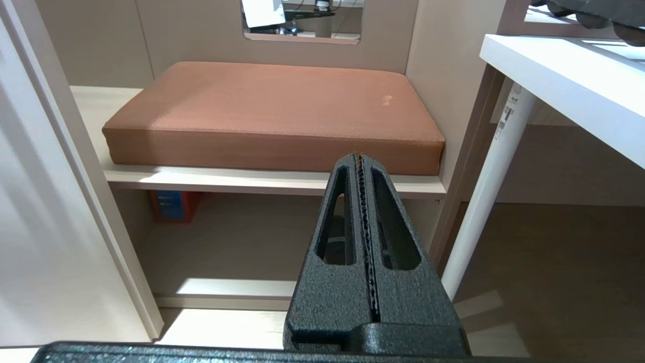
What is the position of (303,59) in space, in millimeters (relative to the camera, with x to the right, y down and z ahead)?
(-59, -370, 1006)

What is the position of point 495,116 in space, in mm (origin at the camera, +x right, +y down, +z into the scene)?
(301, -114, 574)

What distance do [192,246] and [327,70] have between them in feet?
2.174

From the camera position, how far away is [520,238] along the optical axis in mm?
1161

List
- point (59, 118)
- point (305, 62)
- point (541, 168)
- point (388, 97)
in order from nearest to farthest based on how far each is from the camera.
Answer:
point (59, 118) < point (388, 97) < point (305, 62) < point (541, 168)

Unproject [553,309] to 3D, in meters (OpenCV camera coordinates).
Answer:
(0.673, 0.375, 0.952)

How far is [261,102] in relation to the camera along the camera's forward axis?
76.4cm

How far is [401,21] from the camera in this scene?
0.948m

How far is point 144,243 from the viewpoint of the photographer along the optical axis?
3.248 ft

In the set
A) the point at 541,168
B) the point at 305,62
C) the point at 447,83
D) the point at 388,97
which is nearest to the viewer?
the point at 447,83

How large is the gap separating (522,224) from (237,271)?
102.5 cm

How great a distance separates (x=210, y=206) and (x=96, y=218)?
552 millimetres

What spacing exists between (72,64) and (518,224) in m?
1.592

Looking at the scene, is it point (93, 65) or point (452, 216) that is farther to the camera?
point (93, 65)

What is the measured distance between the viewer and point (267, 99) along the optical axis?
0.777m

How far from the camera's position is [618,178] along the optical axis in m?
1.293

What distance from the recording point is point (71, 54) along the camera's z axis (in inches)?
39.21

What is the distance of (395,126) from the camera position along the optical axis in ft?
2.292

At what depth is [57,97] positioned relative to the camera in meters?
0.479

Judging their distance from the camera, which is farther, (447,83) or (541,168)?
(541,168)

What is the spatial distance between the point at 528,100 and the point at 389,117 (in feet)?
0.986

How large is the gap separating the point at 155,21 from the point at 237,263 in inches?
28.83

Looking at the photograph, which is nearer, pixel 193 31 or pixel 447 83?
pixel 447 83
